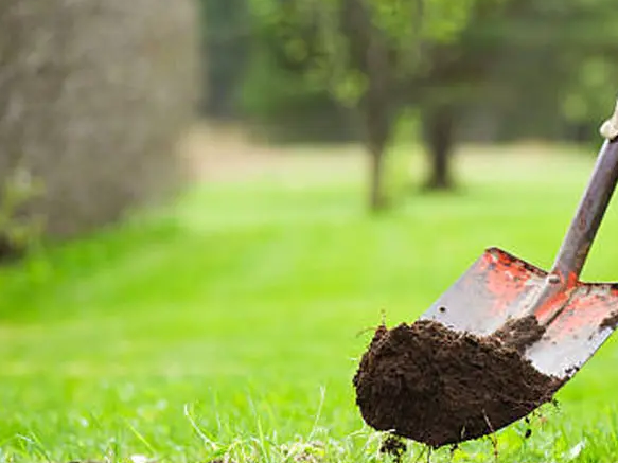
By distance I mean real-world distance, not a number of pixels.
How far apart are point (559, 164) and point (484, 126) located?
37.5 feet

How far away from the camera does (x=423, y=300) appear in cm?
967

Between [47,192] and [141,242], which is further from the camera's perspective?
[141,242]

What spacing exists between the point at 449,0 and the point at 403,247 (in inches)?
304

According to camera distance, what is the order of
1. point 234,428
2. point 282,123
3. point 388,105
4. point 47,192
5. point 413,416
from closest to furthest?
1. point 413,416
2. point 234,428
3. point 47,192
4. point 388,105
5. point 282,123

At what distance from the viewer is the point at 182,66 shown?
17.9 m

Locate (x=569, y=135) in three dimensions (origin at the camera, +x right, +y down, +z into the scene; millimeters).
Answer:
(10663, -3953, 45104)

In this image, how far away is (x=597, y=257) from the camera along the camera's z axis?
1213cm

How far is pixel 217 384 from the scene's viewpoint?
189 inches

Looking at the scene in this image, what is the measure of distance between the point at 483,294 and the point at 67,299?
8.20 meters

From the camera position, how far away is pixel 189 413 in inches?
107

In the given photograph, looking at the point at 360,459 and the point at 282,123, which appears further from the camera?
the point at 282,123

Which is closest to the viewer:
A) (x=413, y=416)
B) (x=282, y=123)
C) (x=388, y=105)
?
(x=413, y=416)

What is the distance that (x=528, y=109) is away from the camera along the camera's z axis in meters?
38.6

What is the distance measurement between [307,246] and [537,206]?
687 cm

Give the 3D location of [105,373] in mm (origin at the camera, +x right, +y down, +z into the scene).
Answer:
(-1130, 791, 6316)

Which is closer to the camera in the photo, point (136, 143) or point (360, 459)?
point (360, 459)

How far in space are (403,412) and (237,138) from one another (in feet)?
137

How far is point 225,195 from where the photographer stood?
28.2 meters

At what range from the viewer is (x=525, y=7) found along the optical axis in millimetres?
27570

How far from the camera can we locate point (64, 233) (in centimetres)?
1342

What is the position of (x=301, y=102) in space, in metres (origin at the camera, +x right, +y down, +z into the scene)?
(-0.21, -3.69, 31.95)

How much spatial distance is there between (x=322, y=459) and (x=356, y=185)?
26266 millimetres
